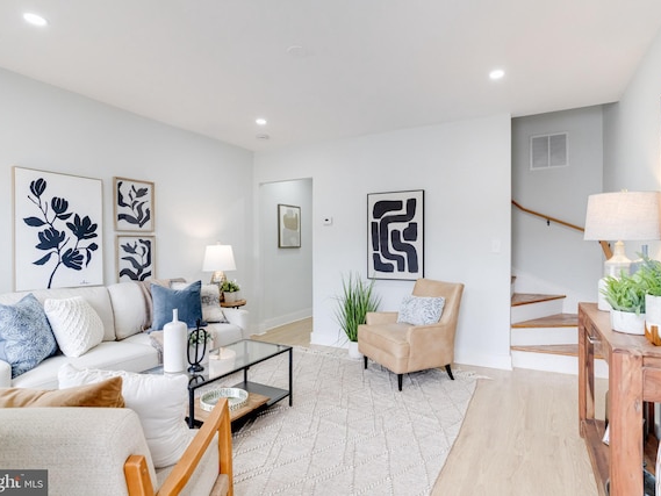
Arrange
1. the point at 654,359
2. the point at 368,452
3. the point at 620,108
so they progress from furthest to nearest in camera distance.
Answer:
the point at 620,108 → the point at 368,452 → the point at 654,359

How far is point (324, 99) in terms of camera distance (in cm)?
333

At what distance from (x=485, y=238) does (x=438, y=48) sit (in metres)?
1.99

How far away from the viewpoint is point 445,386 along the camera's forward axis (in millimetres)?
3229

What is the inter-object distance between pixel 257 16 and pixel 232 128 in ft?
7.05

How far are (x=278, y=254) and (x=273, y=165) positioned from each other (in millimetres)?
1350

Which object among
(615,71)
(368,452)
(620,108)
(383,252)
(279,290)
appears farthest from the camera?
(279,290)

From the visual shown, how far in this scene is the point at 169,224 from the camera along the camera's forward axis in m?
4.10

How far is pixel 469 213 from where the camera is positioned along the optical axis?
3.84 meters

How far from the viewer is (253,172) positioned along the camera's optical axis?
5234 mm

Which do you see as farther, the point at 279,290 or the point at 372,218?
the point at 279,290

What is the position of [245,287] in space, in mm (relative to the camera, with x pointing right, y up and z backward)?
(-1134, -531, -5080)

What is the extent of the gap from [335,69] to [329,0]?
0.76 meters

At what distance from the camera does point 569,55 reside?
2.51 metres

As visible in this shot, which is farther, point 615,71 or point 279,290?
point 279,290

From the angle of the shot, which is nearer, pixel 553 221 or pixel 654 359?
pixel 654 359

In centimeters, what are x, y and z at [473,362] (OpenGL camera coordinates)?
(147, -118, -382)

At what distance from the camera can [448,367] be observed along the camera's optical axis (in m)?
3.39

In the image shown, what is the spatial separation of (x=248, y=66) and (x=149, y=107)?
4.52 feet

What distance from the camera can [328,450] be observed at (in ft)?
7.33

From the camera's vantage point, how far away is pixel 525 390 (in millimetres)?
3096

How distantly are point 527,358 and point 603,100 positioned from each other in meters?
2.47

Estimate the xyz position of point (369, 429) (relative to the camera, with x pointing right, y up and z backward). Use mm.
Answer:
(264, -1201, -2485)
